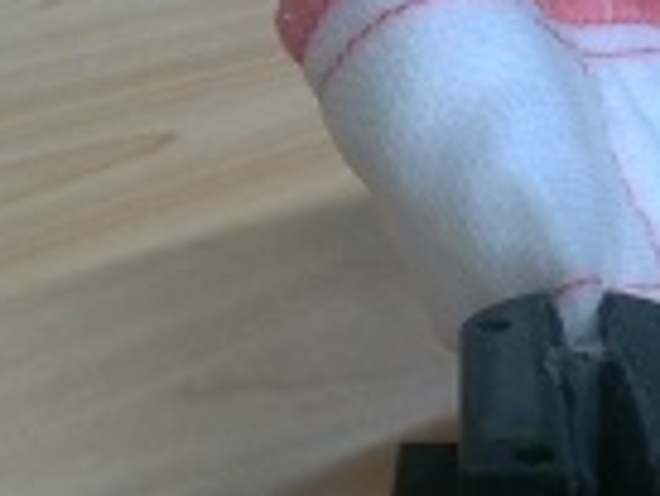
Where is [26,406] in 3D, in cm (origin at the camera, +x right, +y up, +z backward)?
(-5.0, -2.7, -18.1)

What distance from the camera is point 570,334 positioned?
0.10 m

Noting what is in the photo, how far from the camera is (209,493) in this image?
0.17m

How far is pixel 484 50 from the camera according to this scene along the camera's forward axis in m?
0.10

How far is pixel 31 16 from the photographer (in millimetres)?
245

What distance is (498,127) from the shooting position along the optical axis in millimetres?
98

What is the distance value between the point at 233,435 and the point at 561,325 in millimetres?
95

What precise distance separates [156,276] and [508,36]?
4.47 inches

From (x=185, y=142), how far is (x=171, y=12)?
42 millimetres

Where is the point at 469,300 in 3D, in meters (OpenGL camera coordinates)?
(0.014, -0.005, -0.101)

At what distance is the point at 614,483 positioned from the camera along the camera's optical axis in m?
0.09

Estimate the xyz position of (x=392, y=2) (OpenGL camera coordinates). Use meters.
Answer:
(0.006, 0.023, -0.102)

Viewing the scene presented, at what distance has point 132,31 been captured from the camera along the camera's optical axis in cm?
24.6

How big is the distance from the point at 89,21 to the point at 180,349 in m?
0.09

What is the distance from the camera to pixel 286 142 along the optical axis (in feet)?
0.75

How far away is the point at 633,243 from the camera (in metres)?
0.11
